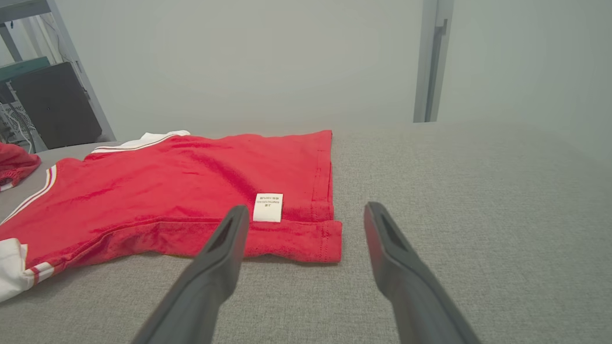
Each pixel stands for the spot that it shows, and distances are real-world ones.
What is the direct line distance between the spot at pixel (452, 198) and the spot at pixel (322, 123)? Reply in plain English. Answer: Estimated: 59.3 centimetres.
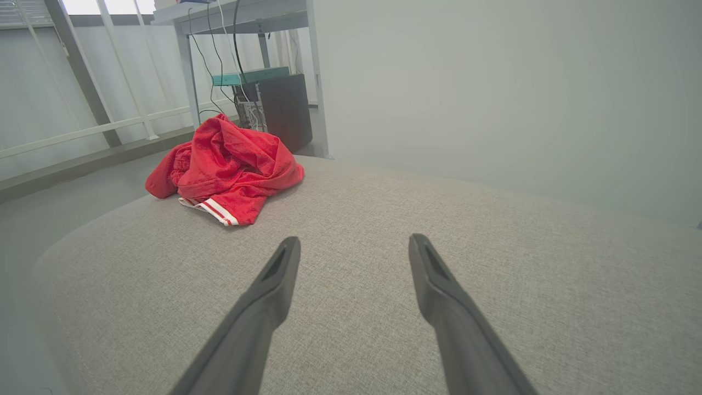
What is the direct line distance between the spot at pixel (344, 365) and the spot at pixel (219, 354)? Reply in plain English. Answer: Estimated: 15.1 centimetres.
